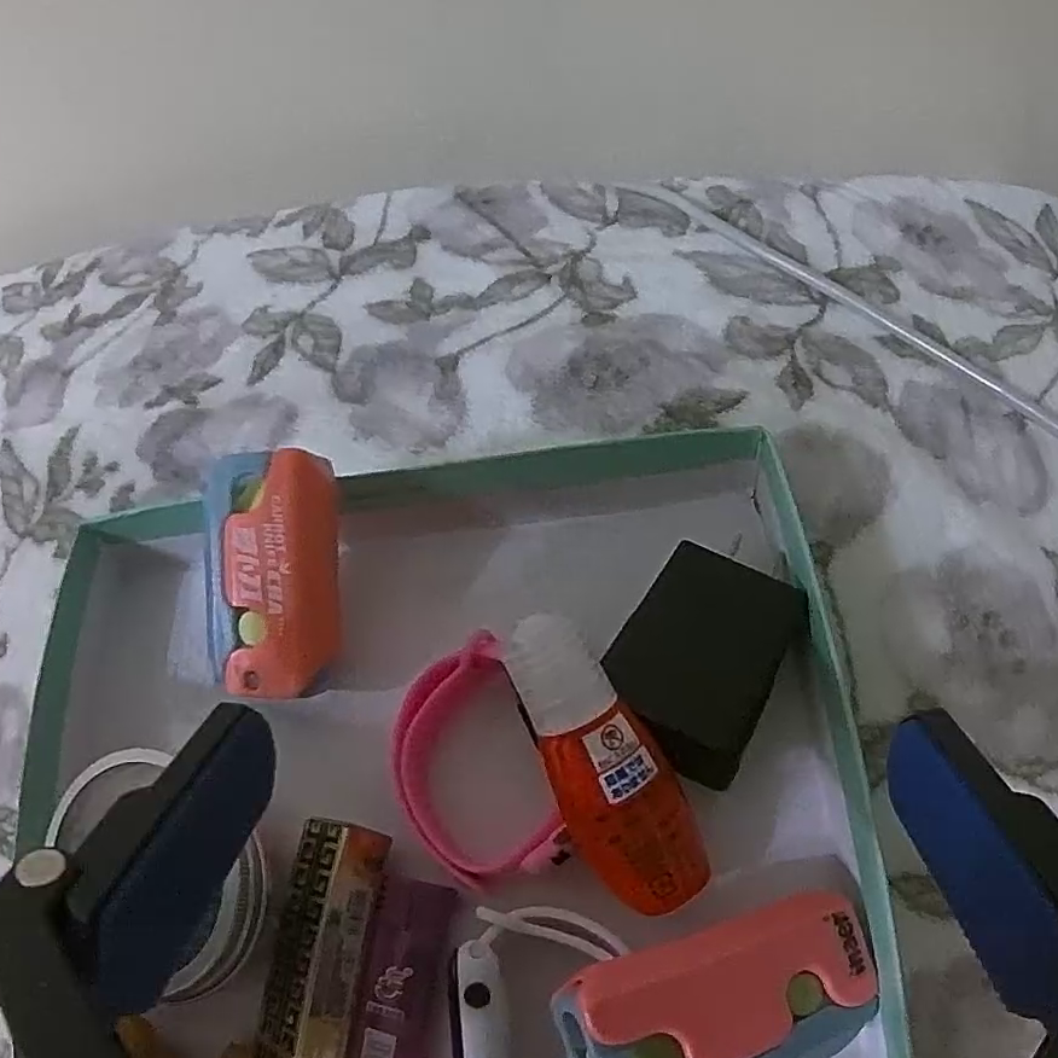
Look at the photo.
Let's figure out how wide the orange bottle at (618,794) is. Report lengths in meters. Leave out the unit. 0.024
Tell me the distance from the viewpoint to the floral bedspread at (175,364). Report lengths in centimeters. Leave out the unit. 29.7
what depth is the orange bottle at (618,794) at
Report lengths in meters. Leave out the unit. 0.148
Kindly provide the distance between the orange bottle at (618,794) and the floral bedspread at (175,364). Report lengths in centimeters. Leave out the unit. 26.9
